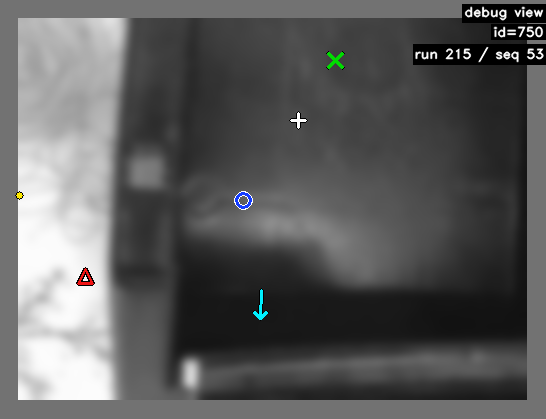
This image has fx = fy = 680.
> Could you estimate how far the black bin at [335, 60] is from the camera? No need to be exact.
Its depth is about 18 centimeters.
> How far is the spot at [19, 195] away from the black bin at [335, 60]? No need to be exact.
It's about 9 centimeters.
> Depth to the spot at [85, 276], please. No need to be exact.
That's 18 centimeters.
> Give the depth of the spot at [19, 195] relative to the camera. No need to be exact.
Estimated at 18 centimeters.
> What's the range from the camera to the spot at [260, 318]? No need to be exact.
17 centimeters, roughly.
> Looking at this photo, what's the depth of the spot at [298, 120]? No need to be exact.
Approximately 18 centimeters.
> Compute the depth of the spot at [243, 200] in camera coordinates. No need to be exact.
Its depth is about 18 centimeters.
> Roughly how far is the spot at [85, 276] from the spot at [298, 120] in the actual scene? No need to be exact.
That's roughly 7 centimeters.
